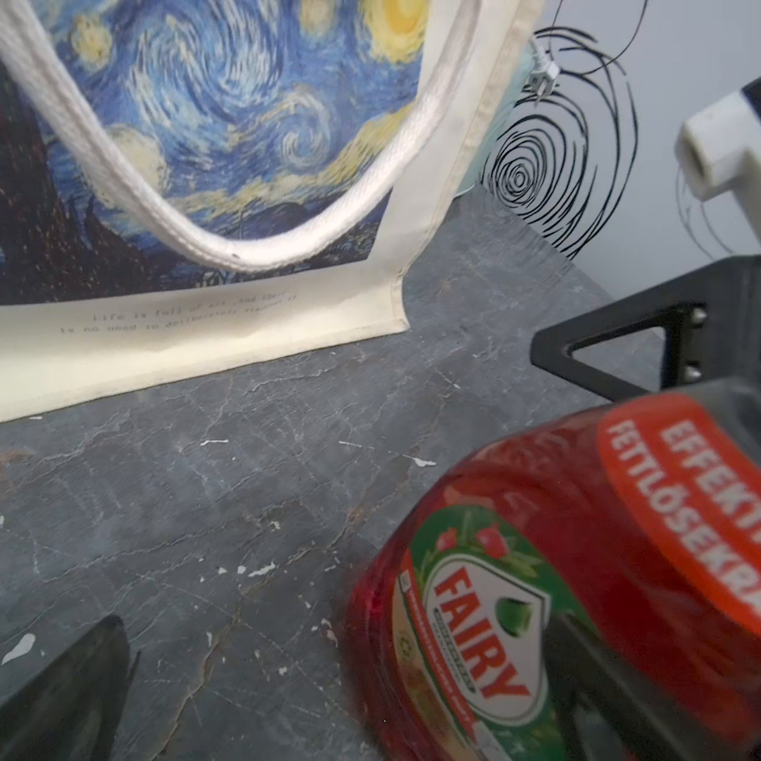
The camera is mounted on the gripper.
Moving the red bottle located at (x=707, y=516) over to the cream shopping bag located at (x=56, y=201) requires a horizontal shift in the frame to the left.
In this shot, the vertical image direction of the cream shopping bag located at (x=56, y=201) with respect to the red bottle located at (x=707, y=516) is up.
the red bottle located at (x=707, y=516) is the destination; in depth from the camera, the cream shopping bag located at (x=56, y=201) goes closer
